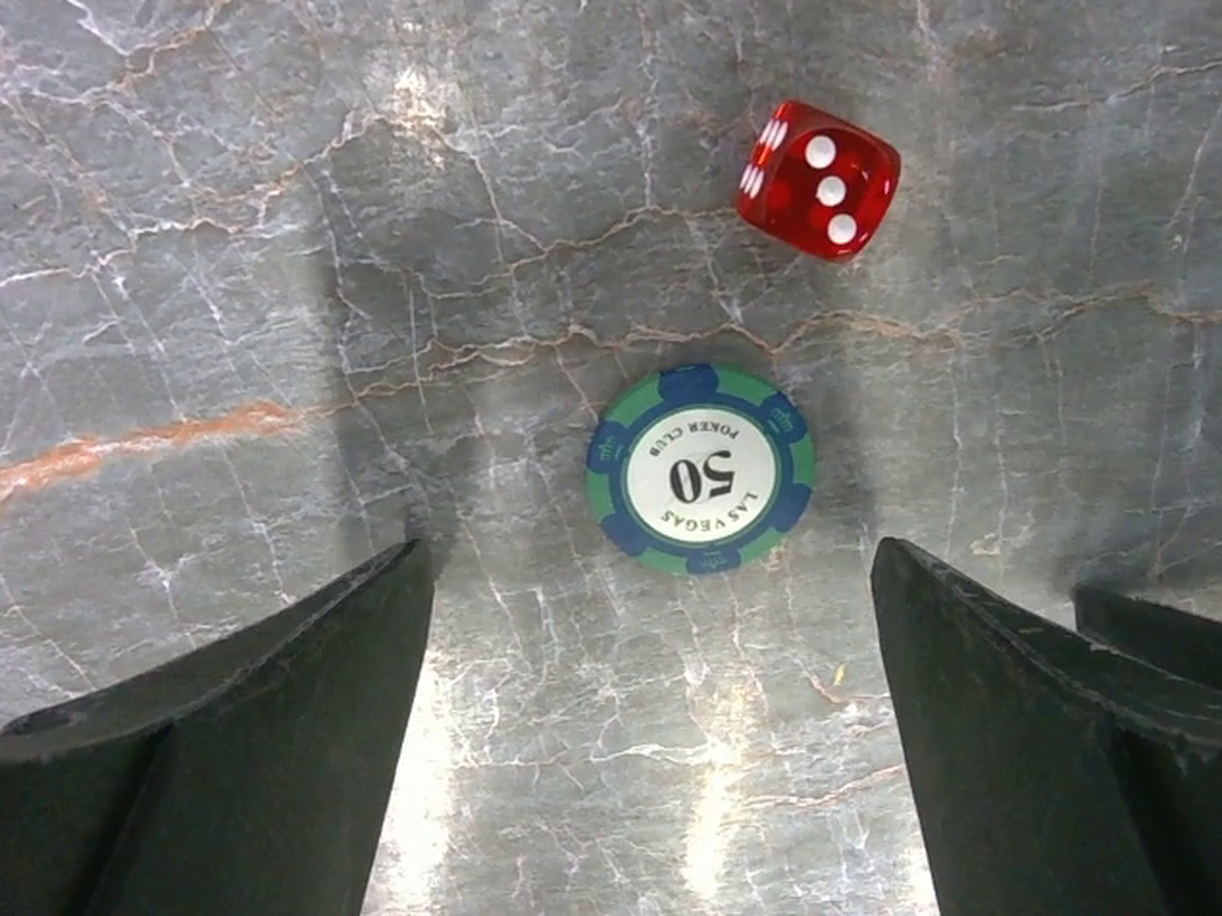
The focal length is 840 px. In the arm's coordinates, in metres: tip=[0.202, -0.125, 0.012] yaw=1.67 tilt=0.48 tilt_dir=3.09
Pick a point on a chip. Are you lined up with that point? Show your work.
Chip: at (701, 468)
Where the gripper would land: (650, 556)
Error right in the picture ≈ 0.010 m
Error up in the picture ≈ 0.017 m
Picture right, in the arm's axes = (cos(yaw), sin(yaw)) = (cos(1.67), sin(1.67)) = (-0.099, 0.995)
Picture up, in the arm's axes = (-sin(yaw), cos(yaw)) = (-0.995, -0.099)
Move = error right · picture right + error up · picture up = 0.010 · (-0.099, 0.995) + 0.017 · (-0.995, -0.099) = (-0.018, 0.008) m
New position = tip + move = (0.202, -0.125) + (-0.018, 0.008) = (0.184, -0.117) m
Length of the move = √((-0.018)² + 0.008²) = 0.01970 m
Lined up (within 0.02 m)? 0.01970 < 0.02, so yes
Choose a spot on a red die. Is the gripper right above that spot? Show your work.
Red die: at (820, 174)
Where the gripper would land: (650, 556)
Error right in the picture ≈ 0.023 m
Error up in the picture ≈ 0.067 m
Picture right, in the arm's axes = (cos(yaw), sin(yaw)) = (cos(1.67), sin(1.67)) = (-0.099, 0.995)
Picture up, in the arm's axes = (-sin(yaw), cos(yaw)) = (-0.995, -0.099)
Move = error right · picture right + error up · picture up = 0.023 · (-0.099, 0.995) + 0.067 · (-0.995, -0.099) = (-0.069, 0.016) m
New position = tip + move = (0.202, -0.125) + (-0.069, 0.016) = (0.133, -0.109) m
Length of the move = √((-0.069)² + 0.016²) = 0.071 m
Lined up (within 0.02 m)? 0.071 ≥ 0.02, so no
